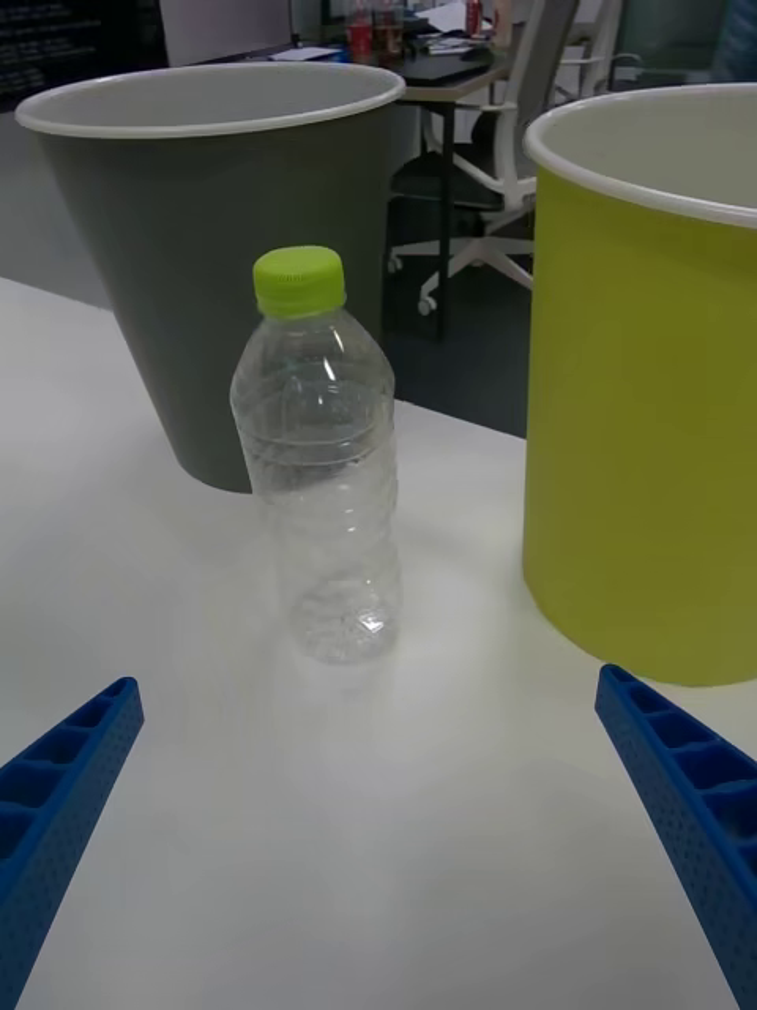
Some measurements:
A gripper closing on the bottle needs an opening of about 62 millimeters.
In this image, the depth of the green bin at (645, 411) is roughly 218 millimeters.
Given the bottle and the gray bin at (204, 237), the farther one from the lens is the gray bin.
